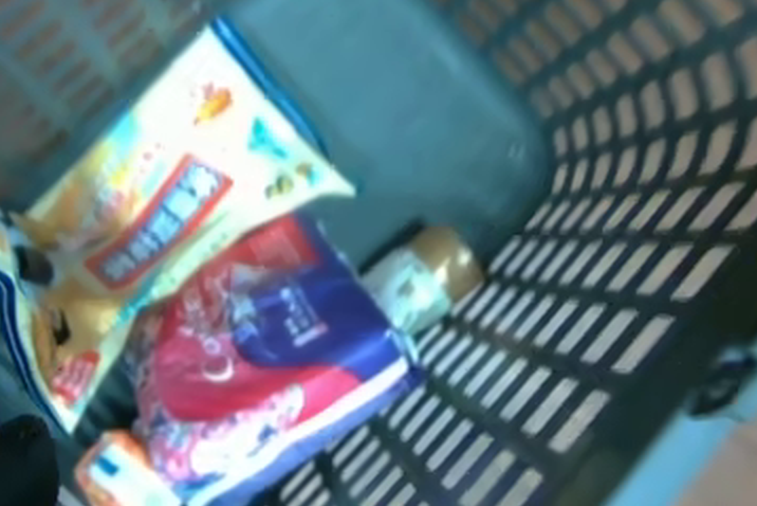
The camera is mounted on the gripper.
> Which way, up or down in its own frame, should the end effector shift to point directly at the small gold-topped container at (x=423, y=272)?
down
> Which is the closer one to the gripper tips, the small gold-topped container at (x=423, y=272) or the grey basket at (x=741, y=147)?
grey basket
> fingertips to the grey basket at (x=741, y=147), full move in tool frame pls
right by 5.7 inches; down by 1.2 inches; forward by 8.0 inches
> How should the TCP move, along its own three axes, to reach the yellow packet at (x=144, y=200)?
left by 5.6 inches; down by 3.5 inches; forward by 10.7 inches
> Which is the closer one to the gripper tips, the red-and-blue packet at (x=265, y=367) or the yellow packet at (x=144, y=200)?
red-and-blue packet
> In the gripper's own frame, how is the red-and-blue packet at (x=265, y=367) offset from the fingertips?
left by 2.4 inches; down by 5.0 inches; forward by 6.9 inches
